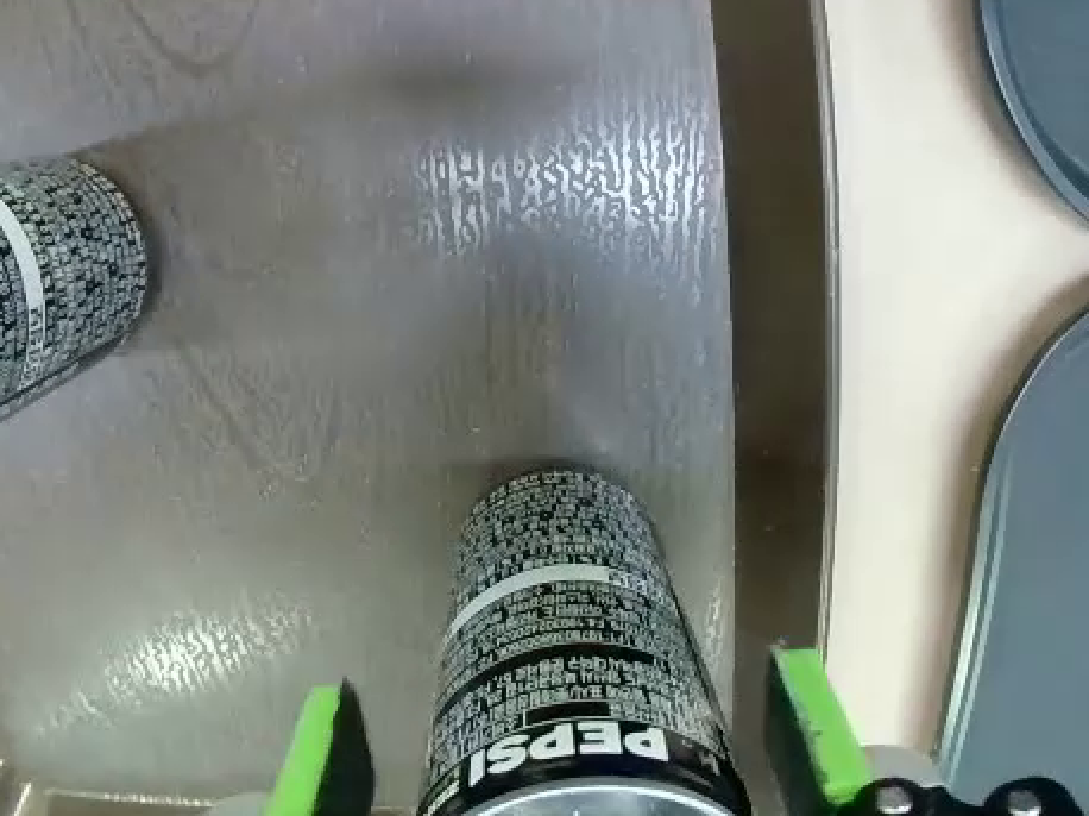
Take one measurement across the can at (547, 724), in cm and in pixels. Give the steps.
Actual size: about 4.5 cm
Edge pixels: (433, 722), (723, 729)
Apparent size = sqrt((723 - 433)^2 + (729 - 722)^2) = 290 px
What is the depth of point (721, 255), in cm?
19.4
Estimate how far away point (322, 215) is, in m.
0.191
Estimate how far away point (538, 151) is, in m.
0.186
